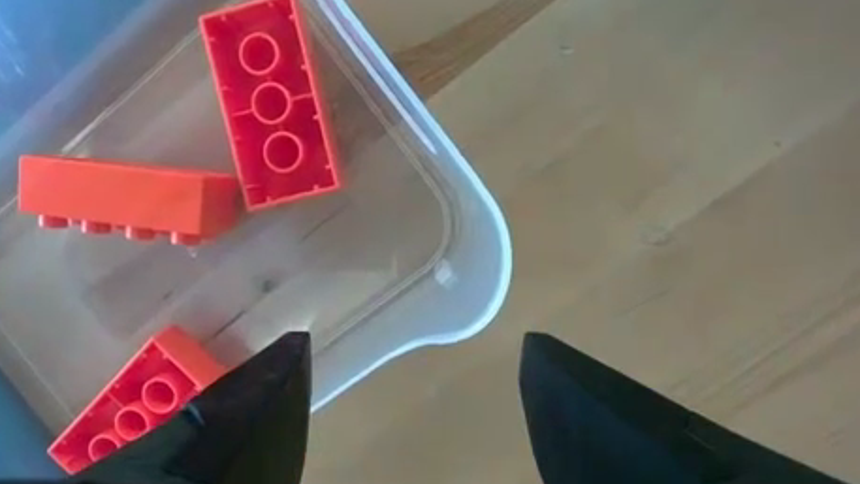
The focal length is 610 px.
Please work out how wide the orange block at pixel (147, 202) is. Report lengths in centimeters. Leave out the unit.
2.4

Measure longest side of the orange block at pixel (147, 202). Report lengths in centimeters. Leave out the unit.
7.1

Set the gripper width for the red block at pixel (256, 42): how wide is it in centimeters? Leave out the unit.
3.1

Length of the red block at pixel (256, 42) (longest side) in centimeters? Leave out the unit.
6.5

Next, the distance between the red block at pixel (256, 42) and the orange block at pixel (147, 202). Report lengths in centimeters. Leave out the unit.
6.3

